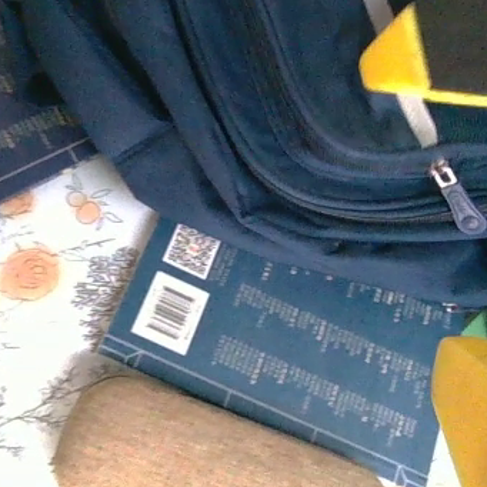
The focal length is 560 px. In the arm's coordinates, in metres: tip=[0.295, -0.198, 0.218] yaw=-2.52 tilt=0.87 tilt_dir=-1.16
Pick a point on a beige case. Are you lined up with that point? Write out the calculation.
Beige case: pixel (196, 453)
Where the gripper would land if lowered vertically: (115, 381)
Offset right in the picture ≈ 0.036 m
Offset up in the picture ≈ -0.029 m
Picture right, in the arm's axes = (cos(yaw), sin(yaw)) = (cos(-2.52), sin(-2.52)) = (-0.813, -0.582)
Picture up, in the arm's axes = (-sin(yaw), cos(yaw)) = (0.582, -0.813)
Move = offset right * picture right + offset up * picture up = 0.036 * (-0.813, -0.582) + (-0.029) * (0.582, -0.813) = (-0.046, 0.003) m
Goal = tip + move = (0.295, -0.198) + (-0.046, 0.003) = (0.249, -0.195) m
Length of the move = sqrt((-0.046)^2 + 0.003^2) = 0.046 m
Lined up (within 0.02 m)? 0.046 >= 0.02, so no
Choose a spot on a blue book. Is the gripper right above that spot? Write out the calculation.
Blue book: pixel (310, 346)
Where the gripper would land if lowered vertically: (115, 381)
Offset right in the picture ≈ 0.103 m
Offset up in the picture ≈ 0.017 m
Picture right, in the arm's axes = (cos(yaw), sin(yaw)) = (cos(-2.52), sin(-2.52)) = (-0.813, -0.582)
Picture up, in the arm's axes = (-sin(yaw), cos(yaw)) = (0.582, -0.813)
Move = offset right * picture right + offset up * picture up = 0.103 * (-0.813, -0.582) + 0.017 * (0.582, -0.813) = (-0.074, -0.074) m
Goal = tip + move = (0.295, -0.198) + (-0.074, -0.074) = (0.221, -0.272) m
Length of the move = sqrt((-0.074)^2 + (-0.074)^2) = 0.105 m
Lined up (within 0.02 m)? 0.105 >= 0.02, so no
